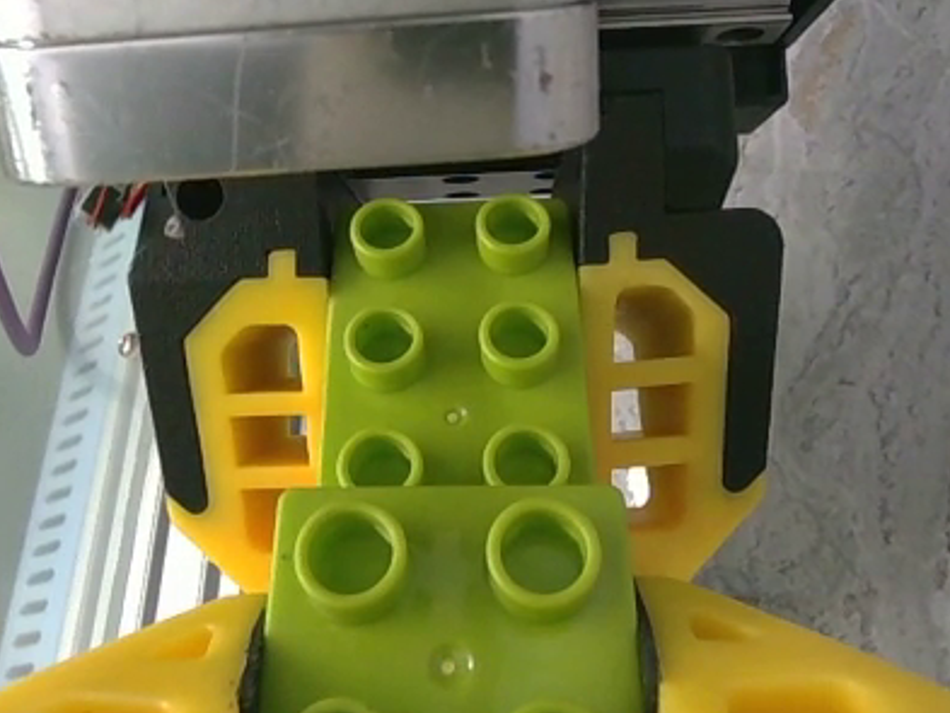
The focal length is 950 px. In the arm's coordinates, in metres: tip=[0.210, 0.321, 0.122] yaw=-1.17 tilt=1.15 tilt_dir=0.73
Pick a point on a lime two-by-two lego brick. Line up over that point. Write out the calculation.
Lime two-by-two lego brick: at (445, 675)
Spot straight below the gripper: (446, 643)
Offset right in the picture ~ 0.009 m
Offset up in the picture ~ -0.006 m
Picture right, in the arm's axes = (cos(yaw), sin(yaw)) = (cos(-1.17), sin(-1.17)) = (0.390, -0.921)
Picture up, in the arm's axes = (-sin(yaw), cos(yaw)) = (0.921, 0.390)
Move = offset right * picture right + offset up * picture up = 0.009 * (0.390, -0.921) + (-0.006) * (0.921, 0.390) = (-0.002, -0.011) m
Goal = tip + move = (0.210, 0.321) + (-0.002, -0.011) = (0.208, 0.310) m
Distance to move = sqrt((-0.002)**2 + (-0.011)**2) = 0.011 m
Lined up to begin with (within 0.02 m)? 0.011 < 0.02, so yes
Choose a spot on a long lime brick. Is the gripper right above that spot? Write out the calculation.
Long lime brick: at (438, 344)
Spot straight below the gripper: (446, 643)
Offset right in the picture ~ 0.000 m
Offset up in the picture ~ 0.034 m
Picture right, in the arm's axes = (cos(yaw), sin(yaw)) = (cos(-1.17), sin(-1.17)) = (0.390, -0.921)
Picture up, in the arm's axes = (-sin(yaw), cos(yaw)) = (0.921, 0.390)
Move = offset right * picture right + offset up * picture up = 0.000 * (0.390, -0.921) + 0.034 * (0.921, 0.390) = (0.031, 0.013) m
Goal = tip + move = (0.210, 0.321) + (0.031, 0.013) = (0.241, 0.334) m
Distance to move = sqrt(0.031**2 + 0.013**2) = 0.034 m
Lined up (within 0.02 m)? 0.034 >= 0.02, so no
